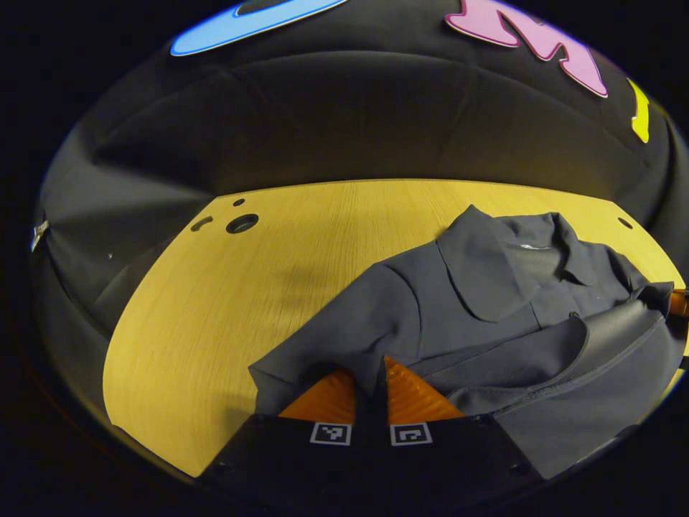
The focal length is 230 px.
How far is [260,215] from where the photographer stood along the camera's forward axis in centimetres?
34.0

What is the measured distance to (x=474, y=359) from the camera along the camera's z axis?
0.426 feet

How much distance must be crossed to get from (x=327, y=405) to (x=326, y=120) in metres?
0.374

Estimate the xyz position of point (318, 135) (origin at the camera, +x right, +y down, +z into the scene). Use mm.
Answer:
(-47, -221, 315)

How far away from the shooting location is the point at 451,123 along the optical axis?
0.274 metres

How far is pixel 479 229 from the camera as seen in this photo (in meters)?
0.213

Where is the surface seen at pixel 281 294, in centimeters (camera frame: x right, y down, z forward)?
(-6.0, 3.8, 20.9)

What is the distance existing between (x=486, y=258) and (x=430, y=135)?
9.84 inches

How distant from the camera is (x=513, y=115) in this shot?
0.742 ft

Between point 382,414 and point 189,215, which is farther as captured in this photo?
point 189,215

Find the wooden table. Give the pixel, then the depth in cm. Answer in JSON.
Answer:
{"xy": [215, 345], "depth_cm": 16.9}

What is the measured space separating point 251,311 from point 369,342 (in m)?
0.114

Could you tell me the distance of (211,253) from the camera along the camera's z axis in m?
0.281

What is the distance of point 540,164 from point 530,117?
132 mm

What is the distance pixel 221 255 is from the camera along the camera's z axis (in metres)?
0.273

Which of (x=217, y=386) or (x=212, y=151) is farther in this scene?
(x=212, y=151)

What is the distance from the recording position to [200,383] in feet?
0.450

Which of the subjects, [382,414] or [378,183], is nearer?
[382,414]
